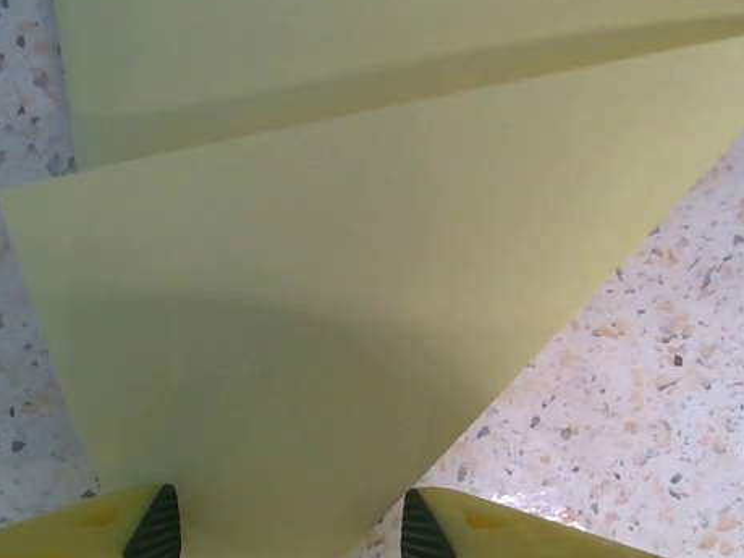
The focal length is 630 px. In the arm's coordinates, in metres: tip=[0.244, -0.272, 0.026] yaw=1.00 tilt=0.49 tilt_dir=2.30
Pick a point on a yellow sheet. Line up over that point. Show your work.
Yellow sheet: at (283, 312)
Spot straight below the gripper: (277, 486)
Offset right in the image ≈ 0.001 m
Offset up in the image ≈ 0.030 m
Image right, in the arm's axes = (cos(yaw), sin(yaw)) = (cos(1.00), sin(1.00)) = (0.540, 0.841)
Image up, in the arm's axes = (-sin(yaw), cos(yaw)) = (-0.841, 0.540)
Move = offset right × image right + offset up × image up = 0.001 × (0.540, 0.841) + 0.030 × (-0.841, 0.540) = (-0.025, 0.017) m
New position = tip + move = (0.244, -0.272) + (-0.025, 0.017) = (0.219, -0.255) m
Distance to move = √((-0.025)² + 0.017²) = 0.030 m
Already lined up (within 0.02 m)? 0.030 ≥ 0.02, so no
